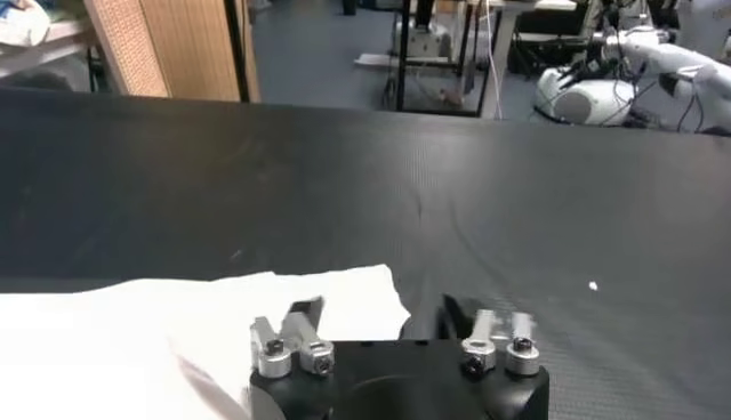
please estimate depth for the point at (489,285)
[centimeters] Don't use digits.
twenty-five centimetres
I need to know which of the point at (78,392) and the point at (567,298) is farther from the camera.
the point at (567,298)
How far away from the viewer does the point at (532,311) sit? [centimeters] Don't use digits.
twenty-three centimetres
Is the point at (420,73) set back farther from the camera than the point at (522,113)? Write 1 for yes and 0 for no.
1
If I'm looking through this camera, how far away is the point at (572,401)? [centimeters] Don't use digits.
nineteen centimetres
